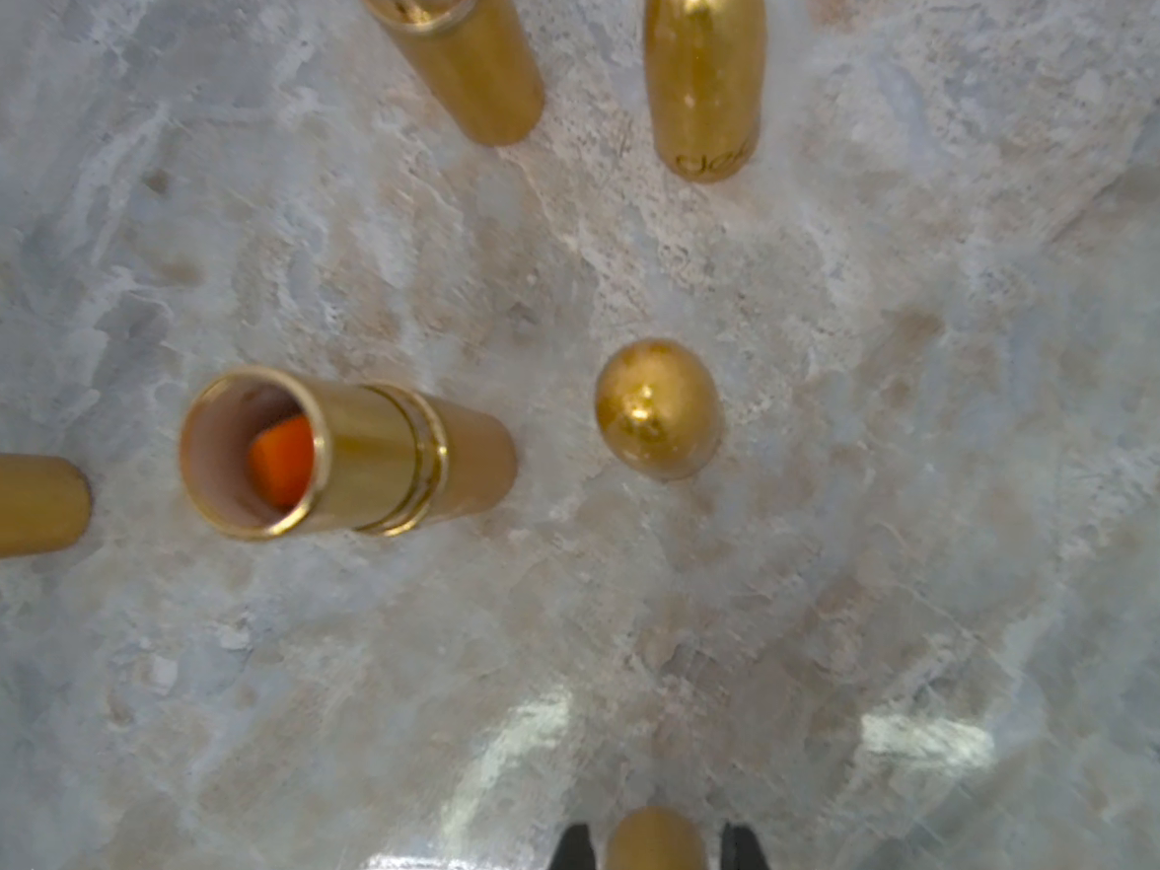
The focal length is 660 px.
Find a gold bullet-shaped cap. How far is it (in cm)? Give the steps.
Position in the image: (705, 16)
Opposite edges: (644, 52), (765, 52)
Span in the image = 765 - 644 = 121 px
True span ≈ 1.7 cm
Distance from the camera = focal length * true span / span in the image = 660 * 1.7 / 121 = 9.3 cm
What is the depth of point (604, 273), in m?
0.123
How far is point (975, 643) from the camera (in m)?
0.117
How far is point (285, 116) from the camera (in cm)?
12.9
